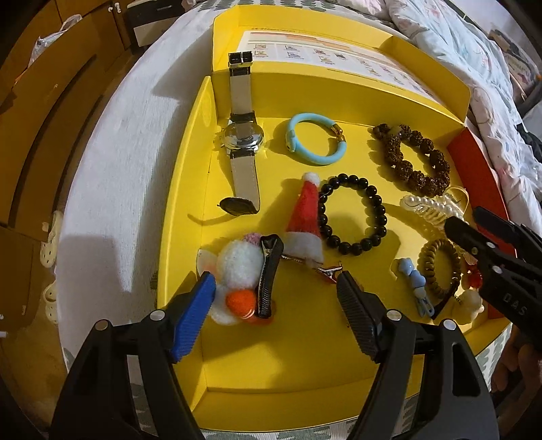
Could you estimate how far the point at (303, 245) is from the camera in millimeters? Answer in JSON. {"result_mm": 125}
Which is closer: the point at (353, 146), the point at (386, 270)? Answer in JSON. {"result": "point at (386, 270)"}
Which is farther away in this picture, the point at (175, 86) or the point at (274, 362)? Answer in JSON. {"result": "point at (175, 86)"}
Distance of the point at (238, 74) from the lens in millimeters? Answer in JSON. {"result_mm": 146}
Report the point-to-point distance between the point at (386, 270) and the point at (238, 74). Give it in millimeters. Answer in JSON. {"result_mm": 203}
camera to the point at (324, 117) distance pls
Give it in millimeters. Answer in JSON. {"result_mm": 191}
